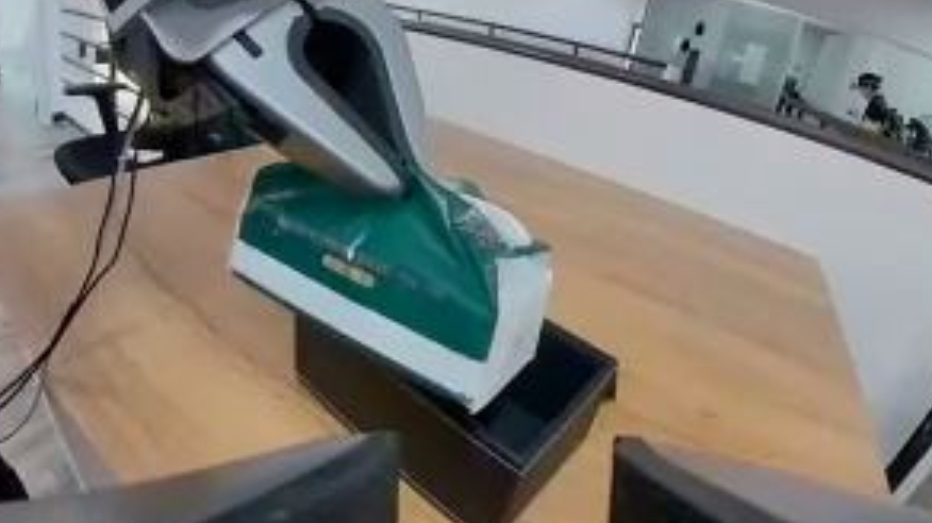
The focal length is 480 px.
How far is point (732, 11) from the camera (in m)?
5.611
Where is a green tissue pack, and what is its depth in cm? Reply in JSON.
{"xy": [432, 279], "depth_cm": 20.3}
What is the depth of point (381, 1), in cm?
22.7
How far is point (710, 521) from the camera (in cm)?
7.1
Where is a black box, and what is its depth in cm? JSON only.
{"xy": [489, 460], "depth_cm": 24.9}
